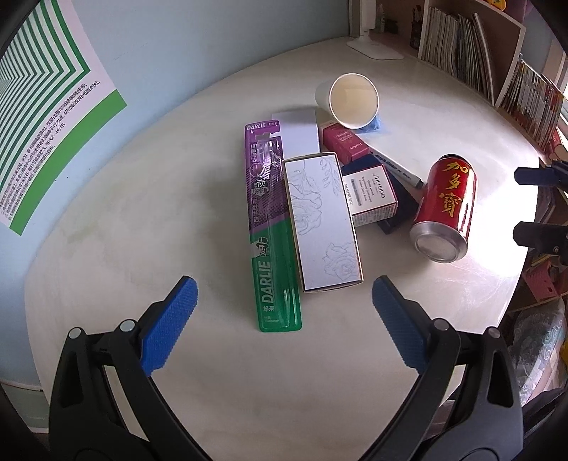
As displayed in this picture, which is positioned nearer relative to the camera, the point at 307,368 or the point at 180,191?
the point at 307,368

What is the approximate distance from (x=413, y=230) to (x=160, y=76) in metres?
0.52

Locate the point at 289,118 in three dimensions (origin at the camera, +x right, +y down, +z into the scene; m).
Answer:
(0.006, -0.139, 0.270)

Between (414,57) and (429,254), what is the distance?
0.59m

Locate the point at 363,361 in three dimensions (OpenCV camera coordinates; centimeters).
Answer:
(7.5, 13.3, 17.0)

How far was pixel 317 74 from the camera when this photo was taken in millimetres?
381

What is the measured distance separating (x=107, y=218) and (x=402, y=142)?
1.619 ft

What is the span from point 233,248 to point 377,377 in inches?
8.11

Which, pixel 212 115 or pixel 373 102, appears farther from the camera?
pixel 212 115

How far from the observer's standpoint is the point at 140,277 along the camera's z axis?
0.24 metres

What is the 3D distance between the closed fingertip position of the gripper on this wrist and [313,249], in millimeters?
48

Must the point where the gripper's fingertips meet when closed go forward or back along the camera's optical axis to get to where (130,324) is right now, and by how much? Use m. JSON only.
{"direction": "back", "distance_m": 0.067}

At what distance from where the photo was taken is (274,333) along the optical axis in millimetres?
195

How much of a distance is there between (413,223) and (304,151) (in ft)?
0.46

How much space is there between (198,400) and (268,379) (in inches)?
3.45

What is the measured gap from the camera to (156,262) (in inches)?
9.57

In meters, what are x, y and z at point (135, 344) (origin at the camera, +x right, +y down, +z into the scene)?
(-0.055, 0.045, 0.057)

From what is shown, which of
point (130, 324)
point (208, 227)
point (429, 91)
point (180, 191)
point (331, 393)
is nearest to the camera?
point (130, 324)

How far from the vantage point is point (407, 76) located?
359mm

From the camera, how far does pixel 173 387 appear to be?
0.567 feet

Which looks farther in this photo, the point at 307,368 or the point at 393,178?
the point at 393,178

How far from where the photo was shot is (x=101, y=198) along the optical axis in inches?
12.46

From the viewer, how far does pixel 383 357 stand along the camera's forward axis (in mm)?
168

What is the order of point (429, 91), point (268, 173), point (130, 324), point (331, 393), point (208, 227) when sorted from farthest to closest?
point (429, 91) > point (208, 227) > point (268, 173) > point (331, 393) > point (130, 324)

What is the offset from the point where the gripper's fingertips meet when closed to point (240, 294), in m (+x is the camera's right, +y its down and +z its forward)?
(-0.046, 0.039, 0.085)

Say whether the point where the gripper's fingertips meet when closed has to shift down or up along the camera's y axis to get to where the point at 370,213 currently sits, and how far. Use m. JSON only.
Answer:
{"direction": "up", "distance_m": 0.043}

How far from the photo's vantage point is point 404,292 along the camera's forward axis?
19.2cm
